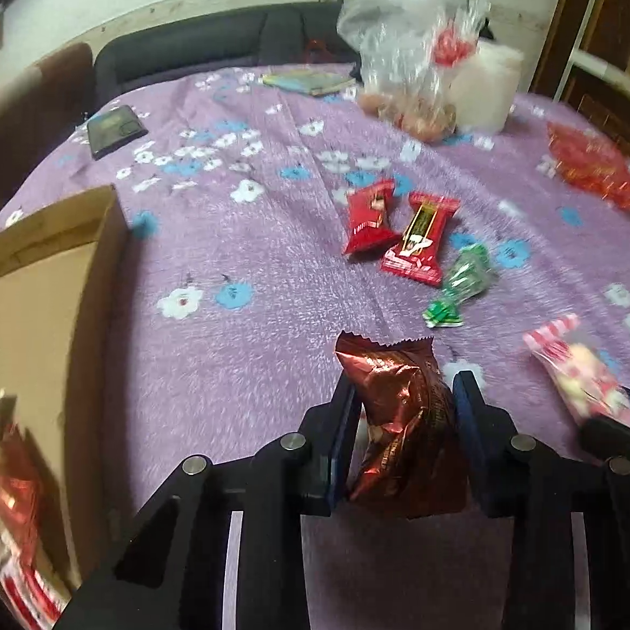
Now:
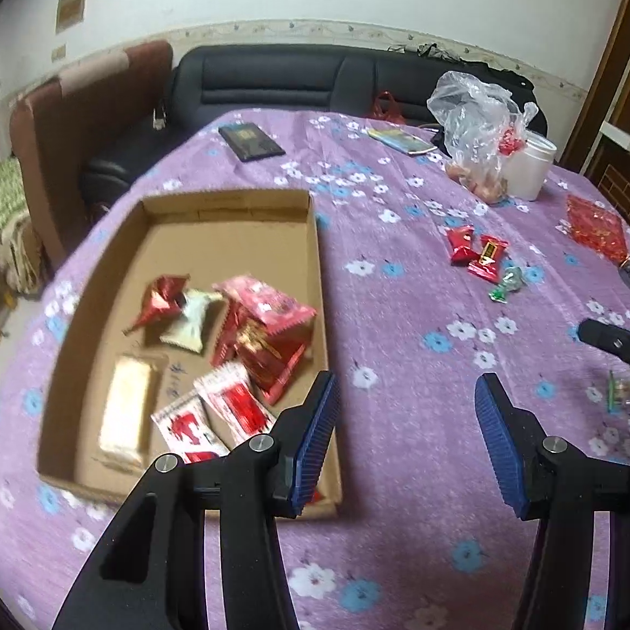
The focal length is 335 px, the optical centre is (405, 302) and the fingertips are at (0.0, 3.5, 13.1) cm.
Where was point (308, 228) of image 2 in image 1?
[93, 252]
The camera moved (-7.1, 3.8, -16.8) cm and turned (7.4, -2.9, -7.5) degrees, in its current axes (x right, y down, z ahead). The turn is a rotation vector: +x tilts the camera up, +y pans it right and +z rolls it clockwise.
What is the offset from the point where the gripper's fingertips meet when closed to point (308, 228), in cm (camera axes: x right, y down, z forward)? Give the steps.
Match in image 1: (93, 252)
Lens distortion: too large to triangulate
Depth ≈ 33.0 cm
Right of the camera ≈ -10.1 cm
Down from the camera ≈ -7.6 cm
Offset = (right, down, depth) − fingertips = (-10.1, -7.6, 33.0) − (0.0, 3.5, 13.1) = (-10.1, -11.1, 19.9) cm
Is that point where the fingertips would close? no
